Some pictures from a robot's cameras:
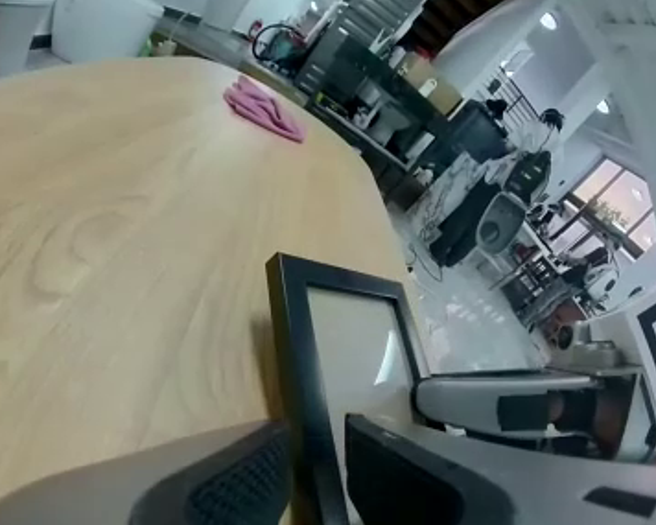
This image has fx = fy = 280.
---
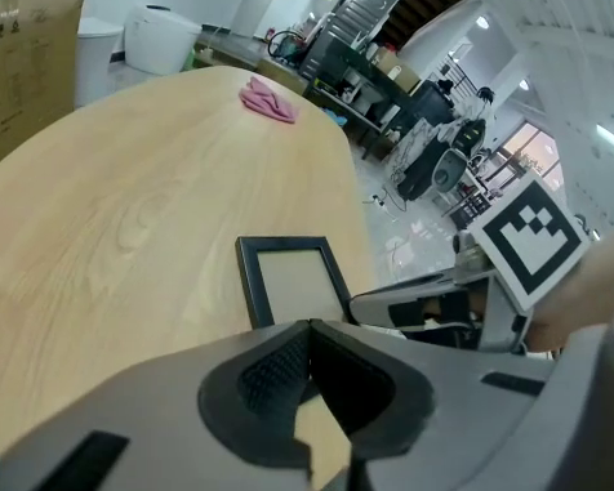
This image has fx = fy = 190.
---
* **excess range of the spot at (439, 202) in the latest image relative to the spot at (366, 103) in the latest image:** 99.7 centimeters.
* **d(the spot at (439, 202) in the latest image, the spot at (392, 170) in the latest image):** 165.4 centimeters.
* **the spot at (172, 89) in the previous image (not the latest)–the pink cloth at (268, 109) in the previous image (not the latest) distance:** 16.2 centimeters.
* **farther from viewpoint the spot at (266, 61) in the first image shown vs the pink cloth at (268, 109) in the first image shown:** The spot at (266, 61) in the first image shown.
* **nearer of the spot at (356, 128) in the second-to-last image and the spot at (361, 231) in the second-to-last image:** The spot at (361, 231) in the second-to-last image.
